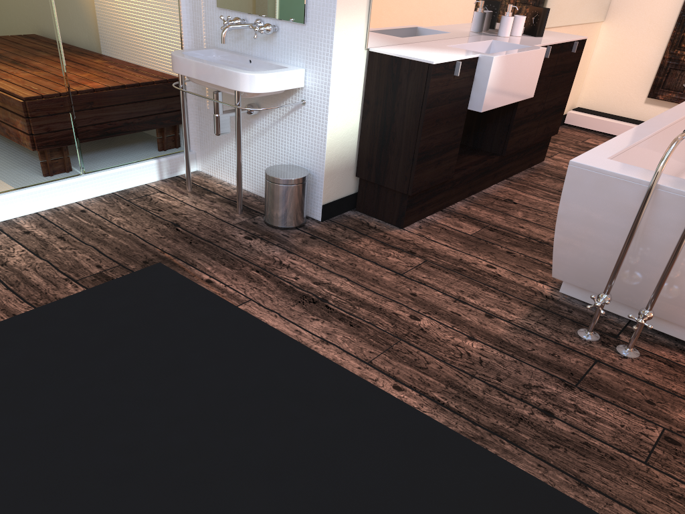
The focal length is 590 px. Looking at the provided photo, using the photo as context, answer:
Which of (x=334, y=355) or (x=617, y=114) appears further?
(x=617, y=114)

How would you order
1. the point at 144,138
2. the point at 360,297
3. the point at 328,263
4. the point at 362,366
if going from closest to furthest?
1. the point at 362,366
2. the point at 360,297
3. the point at 328,263
4. the point at 144,138

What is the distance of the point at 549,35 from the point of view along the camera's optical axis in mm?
3800

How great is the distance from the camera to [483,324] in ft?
7.88

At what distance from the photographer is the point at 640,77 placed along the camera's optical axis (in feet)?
16.4

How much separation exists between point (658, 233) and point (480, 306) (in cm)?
73

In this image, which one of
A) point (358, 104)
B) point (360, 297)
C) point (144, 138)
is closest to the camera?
point (360, 297)

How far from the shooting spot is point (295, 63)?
2.84 m

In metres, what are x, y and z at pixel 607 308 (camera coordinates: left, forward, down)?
(-1.12, 2.51, 0.12)

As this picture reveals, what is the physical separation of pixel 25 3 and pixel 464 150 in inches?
97.7

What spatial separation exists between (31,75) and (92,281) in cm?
106

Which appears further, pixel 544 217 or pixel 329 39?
pixel 544 217

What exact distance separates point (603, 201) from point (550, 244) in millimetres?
940

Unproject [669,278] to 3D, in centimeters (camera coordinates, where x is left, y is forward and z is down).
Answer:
(-121, 220, -1)

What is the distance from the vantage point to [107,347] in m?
0.84

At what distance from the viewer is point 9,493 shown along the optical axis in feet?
2.05

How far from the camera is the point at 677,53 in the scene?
472 cm

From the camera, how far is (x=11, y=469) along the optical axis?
25.7 inches

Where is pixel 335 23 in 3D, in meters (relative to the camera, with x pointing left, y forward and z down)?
(0.03, 2.62, -1.14)

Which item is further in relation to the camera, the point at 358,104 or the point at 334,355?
the point at 358,104

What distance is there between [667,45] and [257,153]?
3664 millimetres

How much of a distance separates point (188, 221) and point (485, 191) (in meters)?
1.84

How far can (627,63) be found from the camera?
5037 mm
